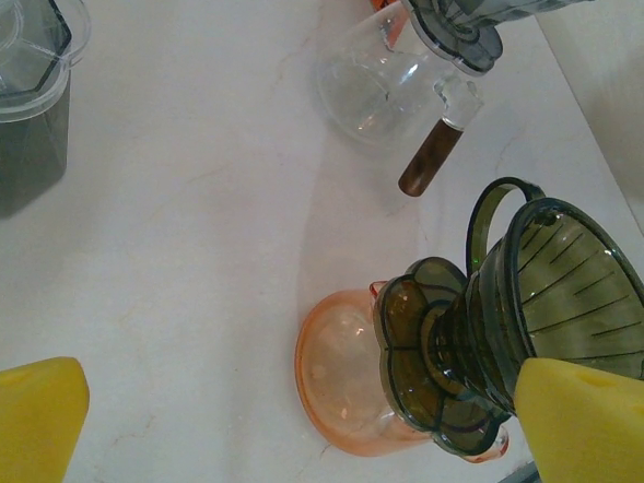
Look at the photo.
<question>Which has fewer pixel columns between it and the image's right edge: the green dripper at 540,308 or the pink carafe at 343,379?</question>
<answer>the green dripper</answer>
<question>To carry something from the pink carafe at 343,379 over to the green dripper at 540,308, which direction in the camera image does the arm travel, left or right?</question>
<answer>right</answer>
